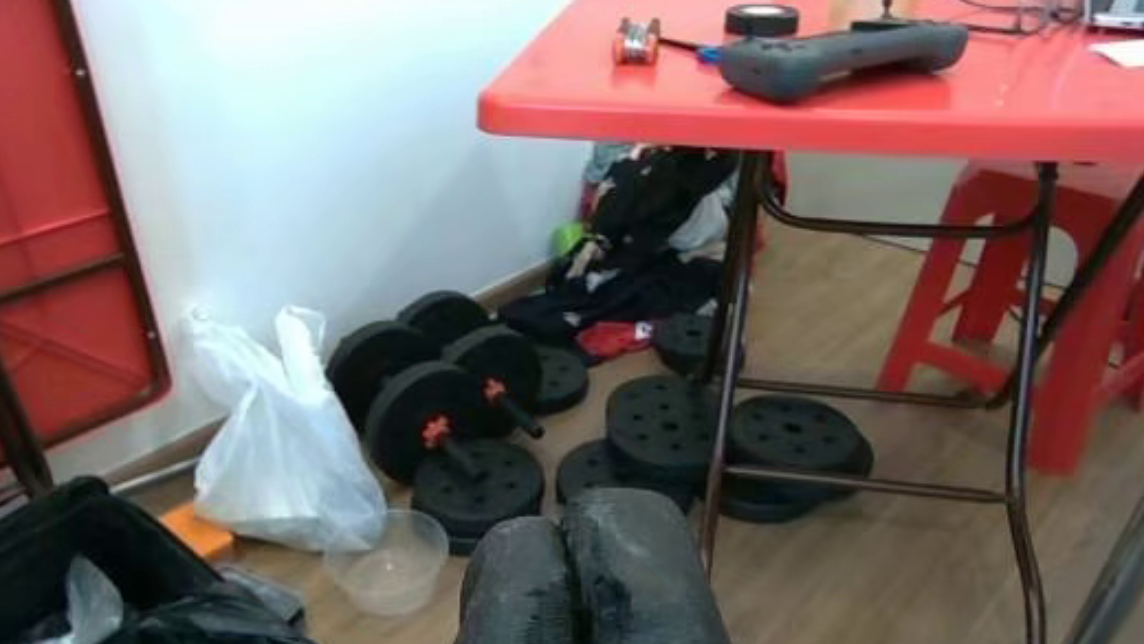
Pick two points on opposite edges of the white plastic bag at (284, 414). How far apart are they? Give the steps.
Physical size ~ 33.4 cm
Edges: (279, 313), (291, 543)
Size in pixels = sqrt((291 - 279)**2 + (543 - 313)**2) = 230 px
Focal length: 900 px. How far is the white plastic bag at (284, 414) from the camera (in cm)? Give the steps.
Depth = focal length * physical size / size in pixels = 900 * 33.4 / 230 = 130.7 cm
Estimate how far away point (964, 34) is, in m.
0.737
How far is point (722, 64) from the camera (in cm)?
71.3
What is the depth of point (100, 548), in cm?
98.3
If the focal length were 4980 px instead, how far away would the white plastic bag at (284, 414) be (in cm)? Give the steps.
Depth = focal length * physical size / size in pixels = 4980 * 33.4 / 230 = 723.2 cm
